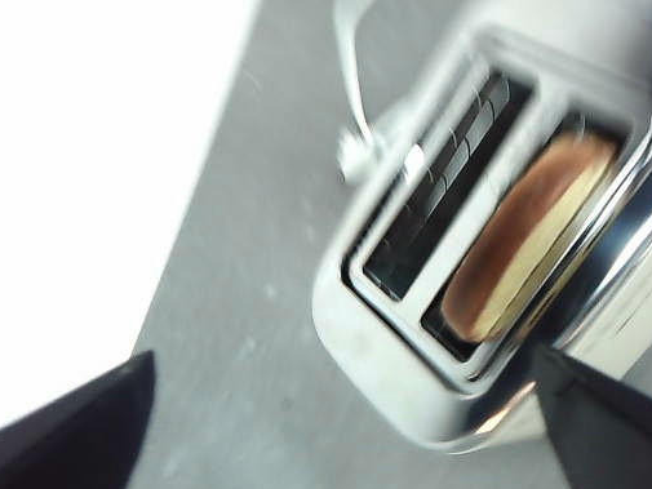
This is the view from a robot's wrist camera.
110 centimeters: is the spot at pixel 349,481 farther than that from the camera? No
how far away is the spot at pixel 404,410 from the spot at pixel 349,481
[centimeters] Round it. 28 centimeters
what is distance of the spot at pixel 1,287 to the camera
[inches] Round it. 25 inches
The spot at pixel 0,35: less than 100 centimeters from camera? Yes
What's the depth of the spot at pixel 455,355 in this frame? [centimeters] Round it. 30 centimeters
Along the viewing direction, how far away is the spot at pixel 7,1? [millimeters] 542 millimeters
